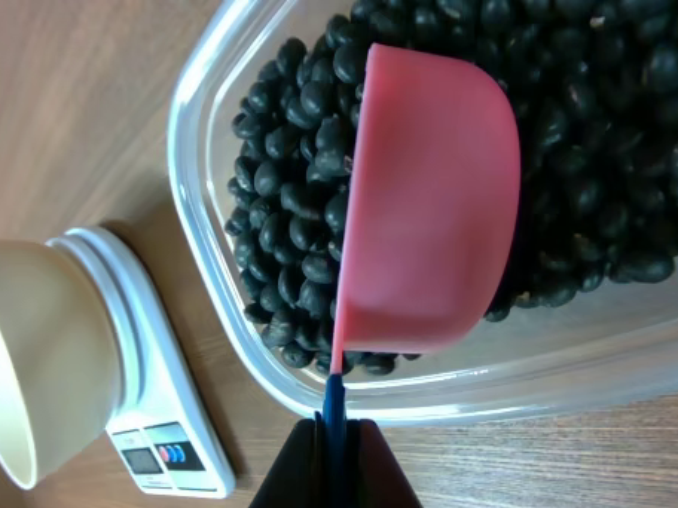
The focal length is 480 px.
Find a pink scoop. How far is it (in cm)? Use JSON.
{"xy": [434, 183], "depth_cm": 8.6}
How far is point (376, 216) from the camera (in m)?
0.08
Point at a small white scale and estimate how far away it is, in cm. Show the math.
Pixel: (159, 430)
Edge pixels: (75, 229), (187, 495)
Size in pixels = √((187 − 75)² + (495 − 229)²) = 289 px
Actual size ≈ 21.2 cm
Distance = focal length × actual size ÷ size in pixels = 480 × 21.2 ÷ 289 = 35.2 cm
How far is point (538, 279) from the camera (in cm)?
12.3
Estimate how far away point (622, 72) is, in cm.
10.1
